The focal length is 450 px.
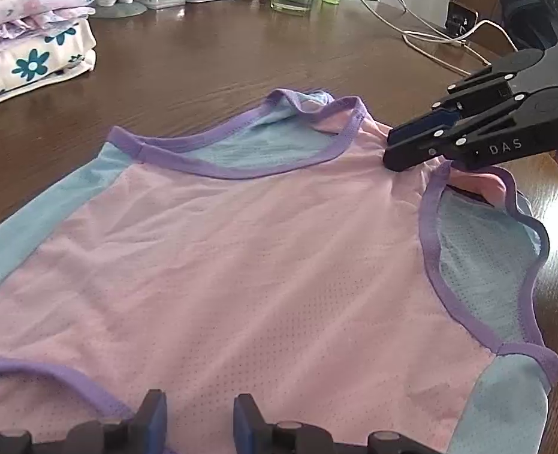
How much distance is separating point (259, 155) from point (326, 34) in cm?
35.7

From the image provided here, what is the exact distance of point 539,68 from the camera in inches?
10.32

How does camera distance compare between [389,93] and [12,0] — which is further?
[389,93]

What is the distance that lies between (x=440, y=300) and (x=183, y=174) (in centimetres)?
16.4

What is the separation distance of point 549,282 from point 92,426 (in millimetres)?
293

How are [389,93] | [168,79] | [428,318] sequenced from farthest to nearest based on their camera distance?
[389,93] > [168,79] > [428,318]

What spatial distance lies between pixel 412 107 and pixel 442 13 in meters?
1.23

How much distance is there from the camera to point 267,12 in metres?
0.61

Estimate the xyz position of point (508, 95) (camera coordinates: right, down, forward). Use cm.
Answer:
(16.6, -9.9, 28.1)

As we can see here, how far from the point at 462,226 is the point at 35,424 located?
10.69 inches

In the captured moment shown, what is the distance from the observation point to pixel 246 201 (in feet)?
0.84

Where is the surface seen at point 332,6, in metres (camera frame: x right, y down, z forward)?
(0.108, -0.393, 0.723)

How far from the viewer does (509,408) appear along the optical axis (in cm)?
18.7

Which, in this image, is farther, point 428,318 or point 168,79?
point 168,79

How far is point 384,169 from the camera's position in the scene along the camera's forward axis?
0.31 m

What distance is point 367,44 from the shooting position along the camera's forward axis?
1.870ft

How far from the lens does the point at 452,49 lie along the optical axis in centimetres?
66.9

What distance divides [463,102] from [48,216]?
29.1cm

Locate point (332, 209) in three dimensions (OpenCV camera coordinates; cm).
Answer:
(3.2, -1.1, 26.6)

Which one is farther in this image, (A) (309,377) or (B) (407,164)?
(B) (407,164)

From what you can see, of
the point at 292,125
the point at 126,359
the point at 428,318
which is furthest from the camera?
the point at 292,125

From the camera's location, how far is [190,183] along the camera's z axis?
25.9 centimetres

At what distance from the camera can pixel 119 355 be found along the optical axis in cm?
16.8
